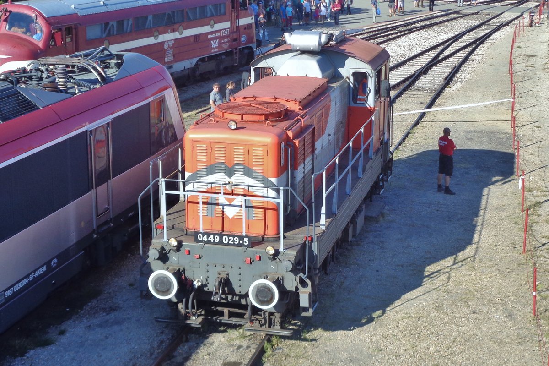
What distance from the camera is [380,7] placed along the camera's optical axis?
5072 centimetres

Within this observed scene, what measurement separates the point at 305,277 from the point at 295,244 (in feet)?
1.45

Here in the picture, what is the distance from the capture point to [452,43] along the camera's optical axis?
34312 mm

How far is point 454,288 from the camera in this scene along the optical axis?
1009cm

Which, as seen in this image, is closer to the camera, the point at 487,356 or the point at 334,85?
the point at 487,356

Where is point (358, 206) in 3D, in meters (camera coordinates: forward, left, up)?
(11.80, -1.52, -0.42)

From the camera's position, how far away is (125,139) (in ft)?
35.5

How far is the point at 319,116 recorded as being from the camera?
32.8 ft

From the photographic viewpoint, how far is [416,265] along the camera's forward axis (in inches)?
430

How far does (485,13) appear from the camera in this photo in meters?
47.2

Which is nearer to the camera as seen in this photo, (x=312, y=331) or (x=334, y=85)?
(x=312, y=331)

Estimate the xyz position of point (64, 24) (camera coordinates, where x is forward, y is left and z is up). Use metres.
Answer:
(18.70, 6.01, 4.54)

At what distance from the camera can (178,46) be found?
2352 centimetres

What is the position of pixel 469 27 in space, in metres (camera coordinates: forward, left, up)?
(40.28, -12.02, 9.58)

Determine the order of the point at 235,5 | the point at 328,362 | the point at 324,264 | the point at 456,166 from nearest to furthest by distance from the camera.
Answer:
the point at 328,362 → the point at 324,264 → the point at 456,166 → the point at 235,5

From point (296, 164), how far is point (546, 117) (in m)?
14.5

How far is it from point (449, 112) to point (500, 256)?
35.9 ft

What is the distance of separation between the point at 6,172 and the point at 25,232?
2.86 feet

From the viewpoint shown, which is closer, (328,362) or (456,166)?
(328,362)

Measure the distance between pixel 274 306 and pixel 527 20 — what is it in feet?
135

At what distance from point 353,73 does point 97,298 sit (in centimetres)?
581

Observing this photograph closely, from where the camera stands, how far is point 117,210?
10828 millimetres

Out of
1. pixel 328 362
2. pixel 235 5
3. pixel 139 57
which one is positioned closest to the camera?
pixel 328 362
